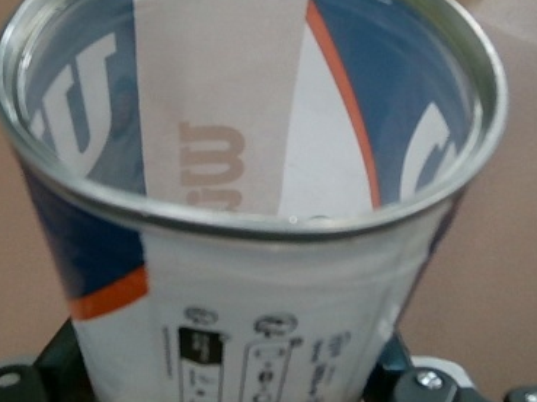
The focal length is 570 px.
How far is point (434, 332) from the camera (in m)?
0.282
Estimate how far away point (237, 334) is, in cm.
8.4
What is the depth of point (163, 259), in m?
0.075
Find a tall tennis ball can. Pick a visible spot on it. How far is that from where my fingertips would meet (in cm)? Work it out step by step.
Where the fingertips would meet: at (233, 342), depth ≈ 16.4 cm
Tall tennis ball can: at (253, 118), depth ≈ 15.5 cm
Forward = object depth - fingertip depth = 15.5 - 16.4 = -0.9 cm
Right of the fingertips ≈ 0.6 cm
Down from the fingertips ≈ -6.5 cm
Distance = sqrt(forward^2 + right^2 + down^2) = sqrt((-0.9)^2 + 0.6^2 + (-6.5)^2) = 6.6 cm
